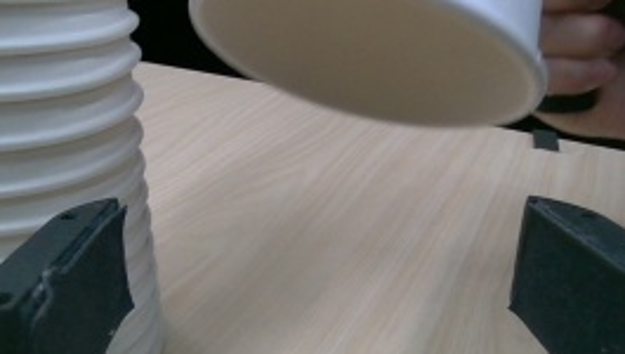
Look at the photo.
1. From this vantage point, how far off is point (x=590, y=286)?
I'd estimate 0.082 metres.
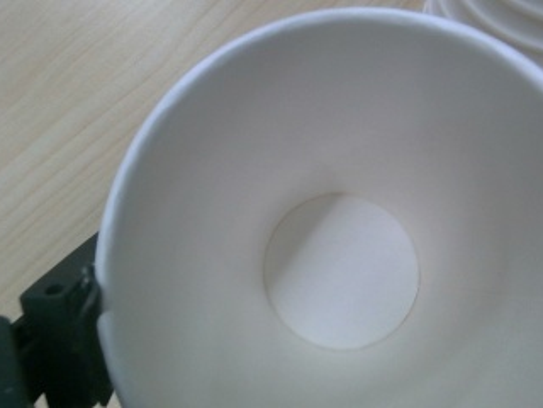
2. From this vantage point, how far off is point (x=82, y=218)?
I'd estimate 0.171 metres.
